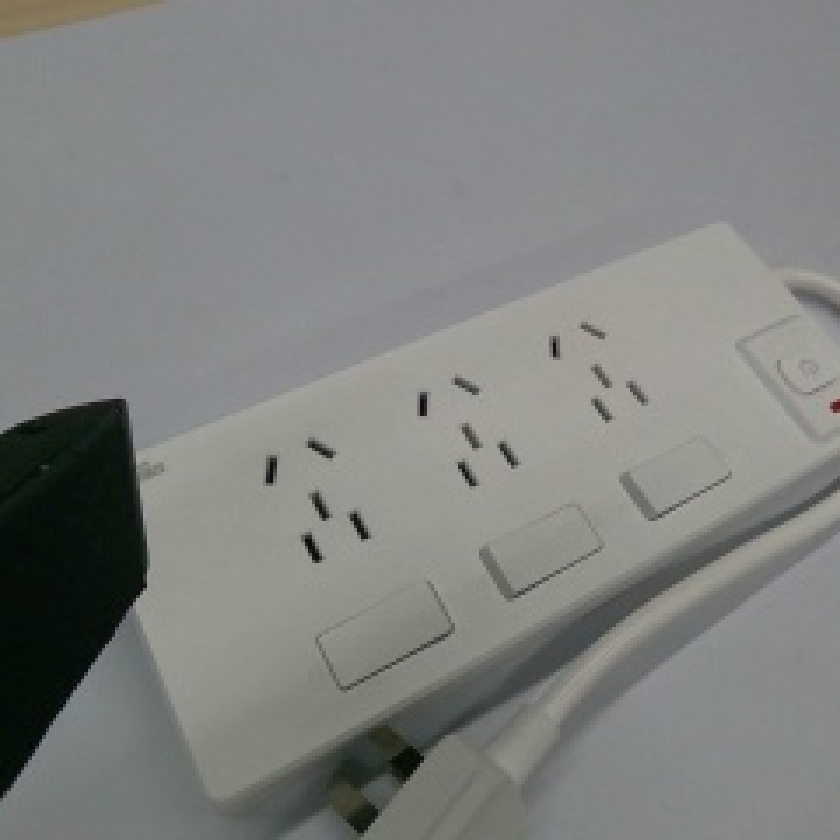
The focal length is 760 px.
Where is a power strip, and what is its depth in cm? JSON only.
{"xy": [418, 509], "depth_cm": 19.2}
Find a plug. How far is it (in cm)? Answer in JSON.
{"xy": [456, 803], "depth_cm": 15.2}
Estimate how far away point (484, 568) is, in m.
0.187
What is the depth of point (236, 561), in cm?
18.1
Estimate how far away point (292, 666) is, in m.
0.171
